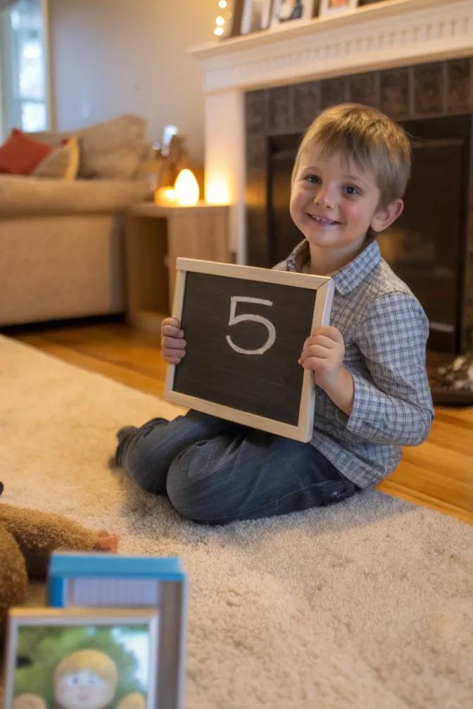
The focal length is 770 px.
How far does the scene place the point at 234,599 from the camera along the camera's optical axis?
43.5 inches

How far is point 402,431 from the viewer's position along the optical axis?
4.25ft

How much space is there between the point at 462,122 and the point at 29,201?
1.69 m

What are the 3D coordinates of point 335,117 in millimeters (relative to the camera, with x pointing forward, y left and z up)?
(1341, -176, 421)

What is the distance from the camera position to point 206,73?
10.9 ft

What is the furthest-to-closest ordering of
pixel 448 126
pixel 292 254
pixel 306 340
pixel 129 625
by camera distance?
pixel 448 126 → pixel 292 254 → pixel 306 340 → pixel 129 625

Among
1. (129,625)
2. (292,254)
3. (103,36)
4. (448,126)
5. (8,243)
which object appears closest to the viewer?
(129,625)

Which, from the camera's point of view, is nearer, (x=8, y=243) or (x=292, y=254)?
(x=292, y=254)

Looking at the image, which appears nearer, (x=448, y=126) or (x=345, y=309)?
(x=345, y=309)

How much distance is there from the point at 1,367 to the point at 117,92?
2418mm

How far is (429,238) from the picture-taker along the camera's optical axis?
2.53 metres

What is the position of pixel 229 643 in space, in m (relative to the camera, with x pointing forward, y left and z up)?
(1.01, 0.01, -0.37)

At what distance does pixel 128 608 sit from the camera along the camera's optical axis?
29.1 inches

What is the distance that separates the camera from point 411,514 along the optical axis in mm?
1400

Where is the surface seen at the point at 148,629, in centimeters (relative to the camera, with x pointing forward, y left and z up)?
(72, 8, -25)

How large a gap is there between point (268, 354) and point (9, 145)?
2467mm

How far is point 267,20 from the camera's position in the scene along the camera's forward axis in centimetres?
302

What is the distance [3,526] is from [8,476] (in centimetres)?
56

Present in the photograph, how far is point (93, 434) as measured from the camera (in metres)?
1.86

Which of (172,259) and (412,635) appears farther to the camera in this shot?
(172,259)

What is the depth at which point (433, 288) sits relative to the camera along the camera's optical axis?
99.4 inches

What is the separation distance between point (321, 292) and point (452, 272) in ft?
4.37

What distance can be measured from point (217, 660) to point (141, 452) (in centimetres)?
57
